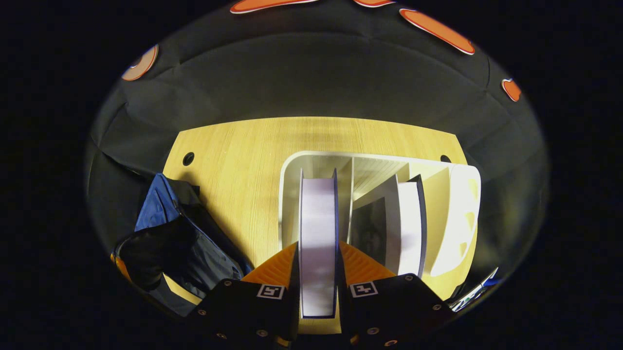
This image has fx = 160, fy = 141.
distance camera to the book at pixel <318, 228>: 126mm
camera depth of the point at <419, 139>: 402mm
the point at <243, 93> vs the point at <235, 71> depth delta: 80mm
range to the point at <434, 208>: 214mm
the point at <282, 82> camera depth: 249mm
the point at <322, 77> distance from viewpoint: 230mm
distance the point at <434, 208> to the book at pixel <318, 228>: 235mm
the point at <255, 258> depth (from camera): 296mm
